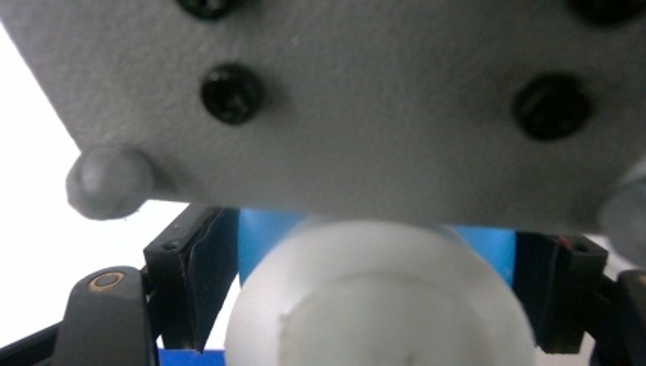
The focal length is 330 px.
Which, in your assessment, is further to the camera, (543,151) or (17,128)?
(17,128)

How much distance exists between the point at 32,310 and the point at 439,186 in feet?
1.525

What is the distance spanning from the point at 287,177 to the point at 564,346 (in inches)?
2.84

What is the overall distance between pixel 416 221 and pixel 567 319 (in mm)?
45

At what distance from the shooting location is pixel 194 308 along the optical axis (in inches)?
2.88

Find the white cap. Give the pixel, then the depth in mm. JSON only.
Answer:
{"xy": [377, 298], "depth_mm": 53}

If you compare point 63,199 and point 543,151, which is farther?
point 63,199

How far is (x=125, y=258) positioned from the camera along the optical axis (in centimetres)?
34.1

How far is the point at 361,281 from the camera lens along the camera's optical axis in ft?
0.176

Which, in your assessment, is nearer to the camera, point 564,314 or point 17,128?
point 564,314

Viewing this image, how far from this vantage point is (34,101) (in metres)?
0.314

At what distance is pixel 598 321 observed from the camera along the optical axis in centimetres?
6.8

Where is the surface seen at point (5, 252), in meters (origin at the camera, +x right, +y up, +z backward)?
(-0.331, -0.072, -0.343)

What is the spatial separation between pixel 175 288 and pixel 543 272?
80mm

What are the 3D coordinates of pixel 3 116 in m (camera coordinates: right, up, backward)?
(-0.308, 0.065, -0.317)

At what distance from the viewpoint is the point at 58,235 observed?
338 millimetres

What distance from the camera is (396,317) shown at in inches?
2.08

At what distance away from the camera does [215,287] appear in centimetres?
8.2
